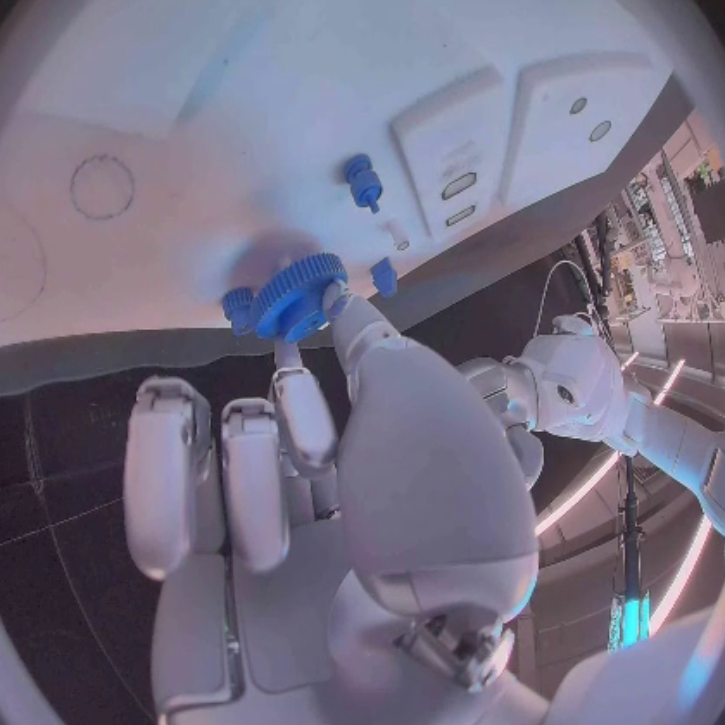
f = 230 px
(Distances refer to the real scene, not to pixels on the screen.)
1. Can you estimate how far the spot at column 451, row 244 is from the spot at column 351, row 245?
Roughly 12.6 cm in a straight line.
2. Depth reading at the spot at column 347, row 138?
7.9 cm from the camera.
3. More than 4 cm between the camera and the spot at column 477, row 152?
yes
4. how far away is the spot at column 204, row 283 from the camera in this shot
Maybe 11.4 cm.
5. Of the spot at column 475, row 194 and the spot at column 451, row 244, which has the smaller depth?
Going with the spot at column 475, row 194.
6. Distance from the spot at column 347, row 138 to the spot at column 475, row 194?
I get 10.2 cm.
